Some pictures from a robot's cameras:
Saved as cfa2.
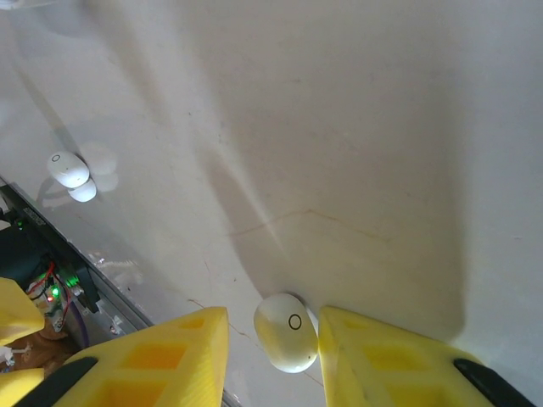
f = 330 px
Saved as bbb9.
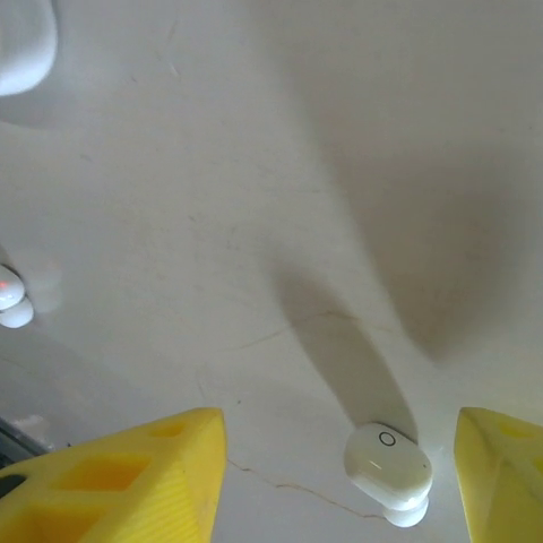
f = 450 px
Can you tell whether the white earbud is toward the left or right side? Right.
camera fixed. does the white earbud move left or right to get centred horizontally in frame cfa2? Right.
